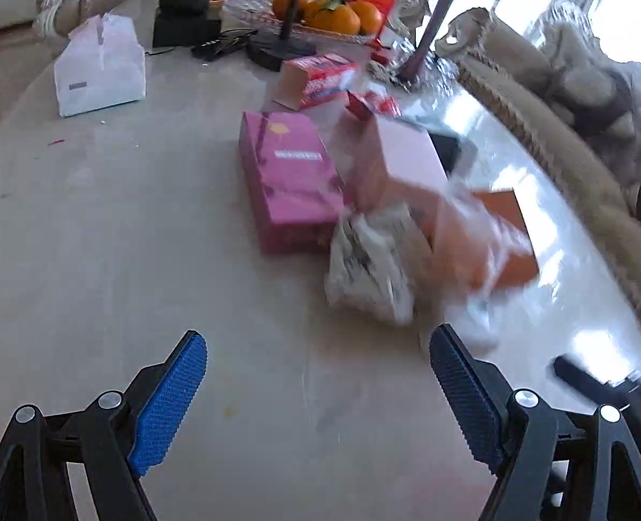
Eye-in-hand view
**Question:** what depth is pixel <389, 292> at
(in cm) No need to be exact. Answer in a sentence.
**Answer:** In this image, the depth of pixel <389, 292> is roughly 15 centimeters.

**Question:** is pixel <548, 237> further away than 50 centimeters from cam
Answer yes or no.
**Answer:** No.

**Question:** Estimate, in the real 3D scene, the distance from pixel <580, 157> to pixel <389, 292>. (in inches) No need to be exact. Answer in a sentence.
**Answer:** The vector from pixel <580, 157> to pixel <389, 292> has a length of 41 inches.

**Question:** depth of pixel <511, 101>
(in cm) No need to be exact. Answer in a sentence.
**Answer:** Pixel <511, 101> is at a depth of 88 centimeters.

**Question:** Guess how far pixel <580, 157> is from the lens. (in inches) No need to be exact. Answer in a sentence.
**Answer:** Pixel <580, 157> lies at roughly 30 inches from the camera.

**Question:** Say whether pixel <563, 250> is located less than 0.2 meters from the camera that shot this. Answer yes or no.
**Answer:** No.

